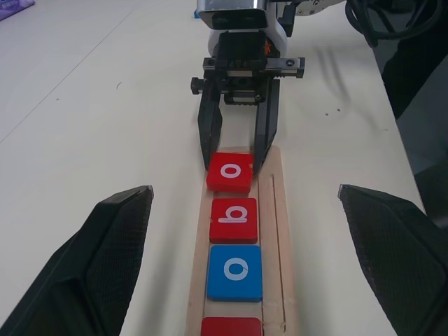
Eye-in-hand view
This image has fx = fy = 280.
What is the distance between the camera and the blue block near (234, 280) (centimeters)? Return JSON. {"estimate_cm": 15}
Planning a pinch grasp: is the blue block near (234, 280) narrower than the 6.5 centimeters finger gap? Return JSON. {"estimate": true}
